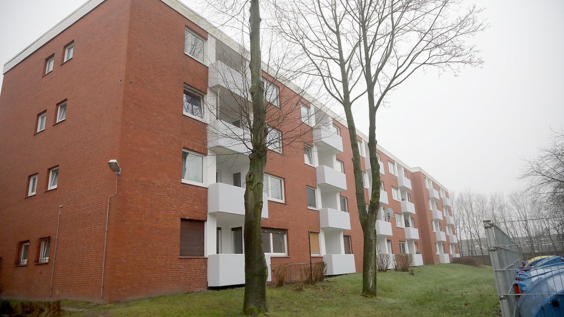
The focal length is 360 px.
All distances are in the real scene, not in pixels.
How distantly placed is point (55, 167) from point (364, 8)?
45.1 ft

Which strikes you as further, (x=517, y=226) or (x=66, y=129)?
(x=66, y=129)

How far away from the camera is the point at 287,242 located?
18328 millimetres

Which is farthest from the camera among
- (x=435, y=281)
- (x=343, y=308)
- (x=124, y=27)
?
(x=435, y=281)

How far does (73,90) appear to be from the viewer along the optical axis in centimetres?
1462

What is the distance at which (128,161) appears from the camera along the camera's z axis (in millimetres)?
11664

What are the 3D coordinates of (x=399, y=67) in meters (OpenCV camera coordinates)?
(4.82, -3.71, 14.79)

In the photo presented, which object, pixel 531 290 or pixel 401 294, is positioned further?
pixel 401 294

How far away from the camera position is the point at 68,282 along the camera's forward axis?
11.5 meters

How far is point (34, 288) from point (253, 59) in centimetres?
1122

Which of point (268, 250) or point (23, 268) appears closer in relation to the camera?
point (23, 268)

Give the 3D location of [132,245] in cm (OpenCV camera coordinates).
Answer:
(-459, 267, 1111)

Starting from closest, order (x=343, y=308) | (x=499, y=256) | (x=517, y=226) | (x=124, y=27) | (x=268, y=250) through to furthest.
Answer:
(x=499, y=256) → (x=517, y=226) → (x=343, y=308) → (x=124, y=27) → (x=268, y=250)

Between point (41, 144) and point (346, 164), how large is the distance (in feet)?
63.8

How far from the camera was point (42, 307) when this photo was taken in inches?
408

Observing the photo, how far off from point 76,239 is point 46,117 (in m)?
6.62

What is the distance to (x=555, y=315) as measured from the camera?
5.07m

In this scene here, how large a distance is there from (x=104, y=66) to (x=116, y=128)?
3118mm

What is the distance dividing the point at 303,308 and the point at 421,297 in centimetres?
613

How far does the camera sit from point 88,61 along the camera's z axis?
14344mm

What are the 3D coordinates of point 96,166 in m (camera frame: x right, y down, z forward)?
(-6.29, 0.27, 12.23)

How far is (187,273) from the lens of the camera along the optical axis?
41.1 feet

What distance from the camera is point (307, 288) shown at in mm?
13625
